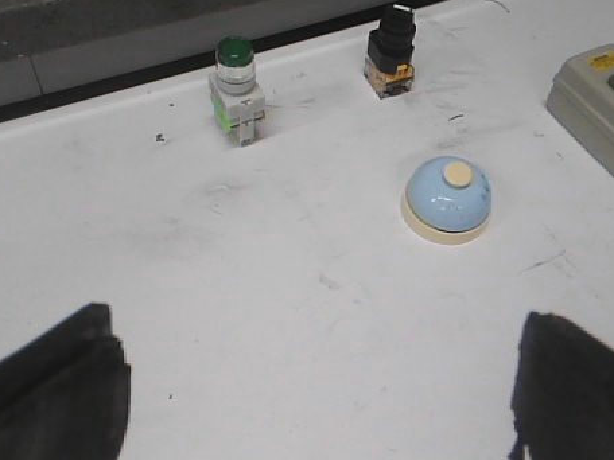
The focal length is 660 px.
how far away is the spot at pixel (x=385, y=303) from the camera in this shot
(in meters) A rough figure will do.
Estimated at 0.43 meters.
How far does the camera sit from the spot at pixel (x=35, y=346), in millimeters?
Roughly 94 millimeters.
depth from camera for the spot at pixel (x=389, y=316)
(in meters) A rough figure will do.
Depth: 0.42 meters.
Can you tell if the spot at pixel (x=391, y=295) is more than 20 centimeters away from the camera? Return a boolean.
true
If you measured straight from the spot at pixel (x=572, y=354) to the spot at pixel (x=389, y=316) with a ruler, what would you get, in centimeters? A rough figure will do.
Roughly 33 centimeters in a straight line.
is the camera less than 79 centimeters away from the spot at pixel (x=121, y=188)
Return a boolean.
true
